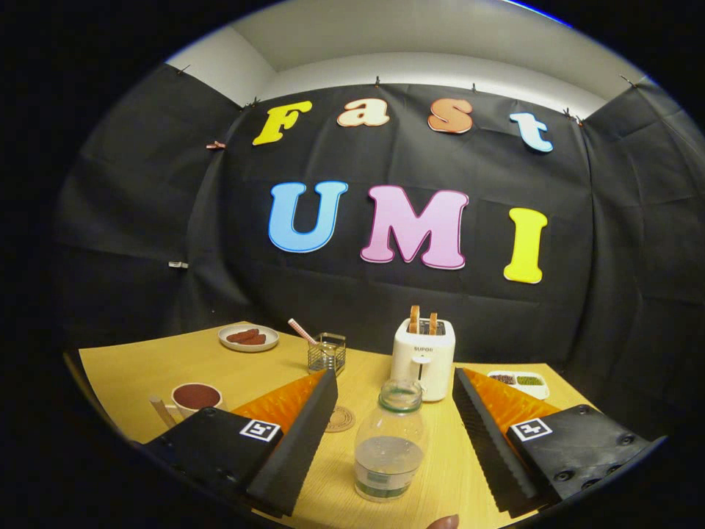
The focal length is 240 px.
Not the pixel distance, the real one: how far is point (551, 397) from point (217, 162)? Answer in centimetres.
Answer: 176.5
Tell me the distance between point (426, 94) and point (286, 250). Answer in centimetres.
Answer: 101.4
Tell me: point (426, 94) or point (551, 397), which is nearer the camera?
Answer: point (551, 397)
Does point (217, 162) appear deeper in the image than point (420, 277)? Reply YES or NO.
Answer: YES
